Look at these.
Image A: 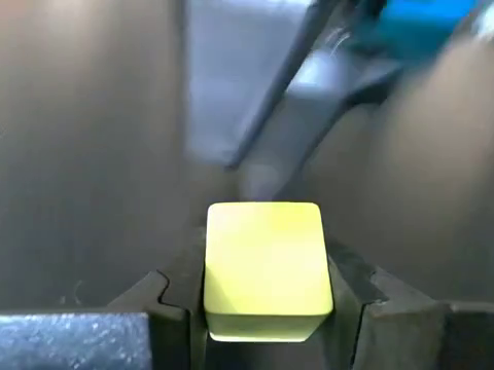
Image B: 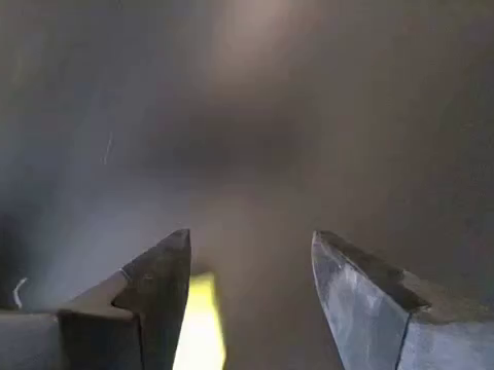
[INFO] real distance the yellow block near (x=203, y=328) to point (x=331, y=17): 0.182 m.
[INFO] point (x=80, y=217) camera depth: 0.167 m.
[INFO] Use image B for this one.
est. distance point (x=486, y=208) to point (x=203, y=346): 0.189 m.
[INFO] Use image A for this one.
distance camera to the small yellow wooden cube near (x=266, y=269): 0.084 m.
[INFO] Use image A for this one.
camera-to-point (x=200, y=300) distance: 0.060 m.
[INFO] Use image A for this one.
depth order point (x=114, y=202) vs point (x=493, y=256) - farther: Point (x=493, y=256).
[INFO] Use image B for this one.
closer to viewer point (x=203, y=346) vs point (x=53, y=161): Point (x=53, y=161).
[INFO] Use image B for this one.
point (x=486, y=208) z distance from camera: 0.209 m.
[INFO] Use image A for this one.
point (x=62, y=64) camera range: 0.219 m.
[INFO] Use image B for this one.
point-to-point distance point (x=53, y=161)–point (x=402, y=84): 0.184 m.
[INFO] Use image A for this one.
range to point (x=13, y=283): 0.130 m.
